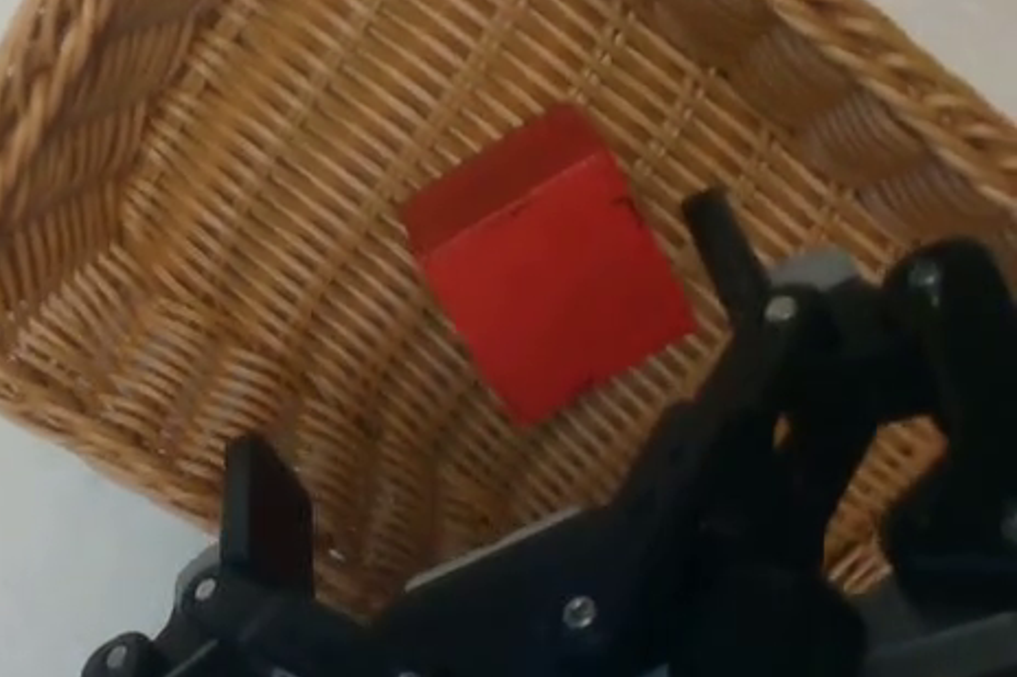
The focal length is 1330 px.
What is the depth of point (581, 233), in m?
0.300
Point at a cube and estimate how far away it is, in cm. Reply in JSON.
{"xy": [551, 261], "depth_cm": 30.4}
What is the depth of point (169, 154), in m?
0.350
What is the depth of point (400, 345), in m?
0.372
